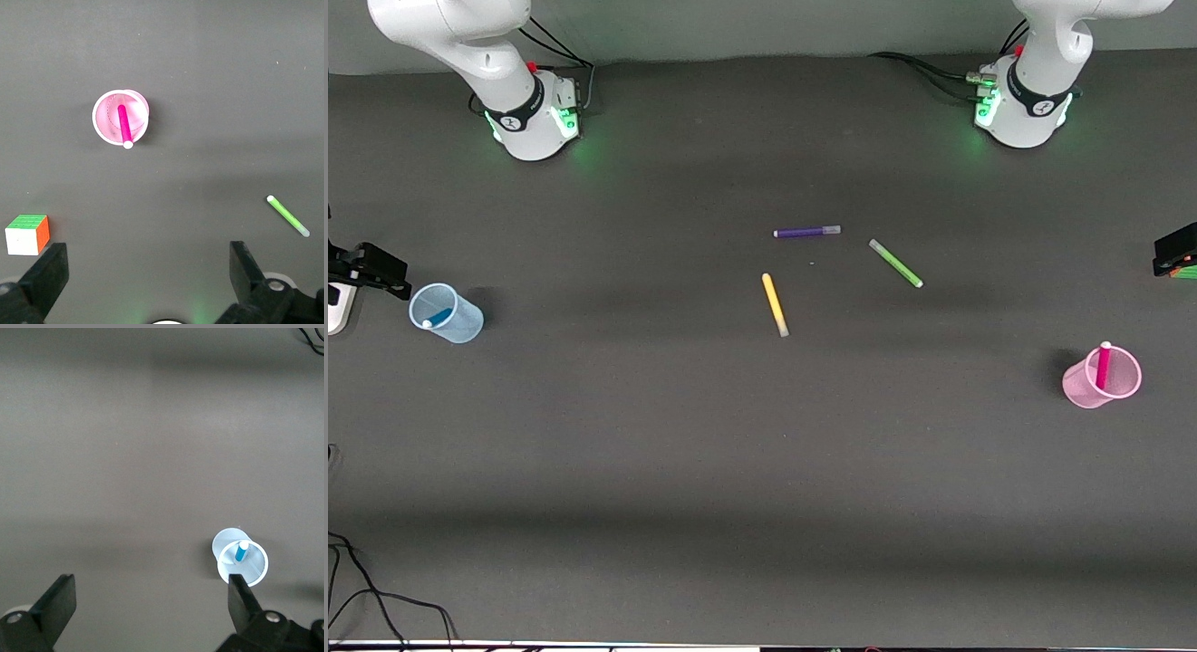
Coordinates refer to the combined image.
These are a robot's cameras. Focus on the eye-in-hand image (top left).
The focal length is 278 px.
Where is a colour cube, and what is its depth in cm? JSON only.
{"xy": [27, 234], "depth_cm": 54.5}
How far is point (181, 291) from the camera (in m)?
0.656
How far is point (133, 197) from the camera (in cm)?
59.1
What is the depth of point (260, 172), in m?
0.579
